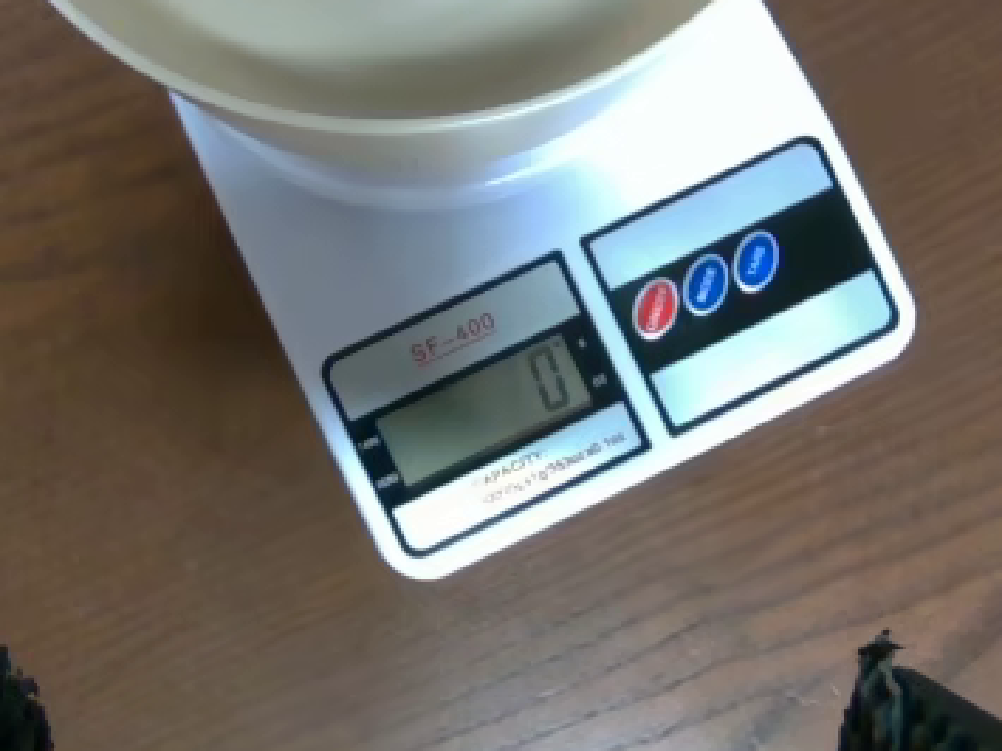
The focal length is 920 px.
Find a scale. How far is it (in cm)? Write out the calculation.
Position in the image: (568, 317)
Opposite edges: (285, 351), (820, 109)
Size in the image = √((820 − 285)² + (351 − 109)²) = 587 px
Actual size ≈ 15.1 cm
Distance = focal length × actual size / size in the image = 920 × 15.1 / 587 = 23.7 cm
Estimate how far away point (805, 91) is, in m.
0.237
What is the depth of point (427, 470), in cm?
23.0
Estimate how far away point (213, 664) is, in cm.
24.3
